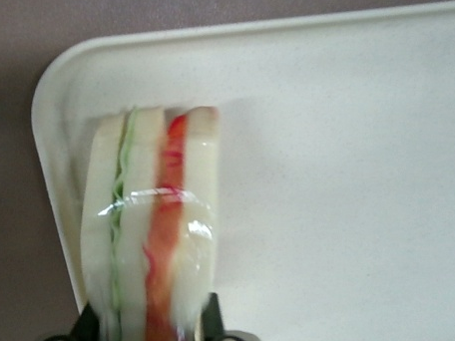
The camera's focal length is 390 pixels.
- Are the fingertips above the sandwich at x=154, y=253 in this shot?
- No.
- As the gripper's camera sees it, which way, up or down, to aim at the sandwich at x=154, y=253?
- Up, in its own frame.
